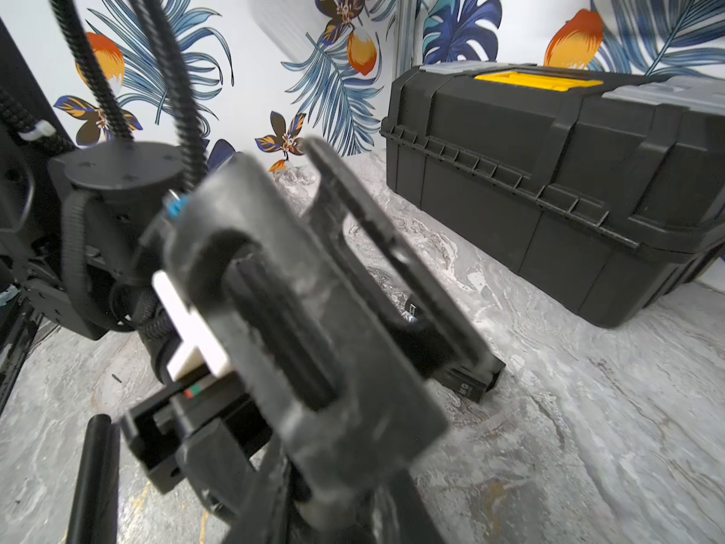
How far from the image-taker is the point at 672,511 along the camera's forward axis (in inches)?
8.67

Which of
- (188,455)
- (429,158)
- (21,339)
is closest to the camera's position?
(188,455)

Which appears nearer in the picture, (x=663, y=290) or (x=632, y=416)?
(x=632, y=416)

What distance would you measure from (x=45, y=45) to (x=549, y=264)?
79.3 cm

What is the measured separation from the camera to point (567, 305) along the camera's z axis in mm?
354

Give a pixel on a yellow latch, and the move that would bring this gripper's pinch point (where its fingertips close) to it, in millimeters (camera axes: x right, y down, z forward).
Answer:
[538,82], offset (206, -249, 265)

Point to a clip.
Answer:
(473,382)

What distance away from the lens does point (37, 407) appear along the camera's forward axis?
0.806 ft

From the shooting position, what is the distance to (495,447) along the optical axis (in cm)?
24.2

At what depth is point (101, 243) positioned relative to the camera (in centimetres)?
14.7

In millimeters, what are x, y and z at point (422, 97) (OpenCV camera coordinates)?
(83, -232, 439)

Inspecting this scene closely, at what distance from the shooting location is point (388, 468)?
62mm

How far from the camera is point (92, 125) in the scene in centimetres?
51.5

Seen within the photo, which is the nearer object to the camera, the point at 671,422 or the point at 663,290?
the point at 671,422

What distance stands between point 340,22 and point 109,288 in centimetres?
71.5

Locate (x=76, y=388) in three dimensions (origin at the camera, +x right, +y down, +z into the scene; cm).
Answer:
(-26.8, 10.2, 26.2)

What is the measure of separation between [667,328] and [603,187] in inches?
6.60

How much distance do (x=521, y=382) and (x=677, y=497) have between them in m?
0.103

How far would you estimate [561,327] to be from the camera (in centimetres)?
33.6
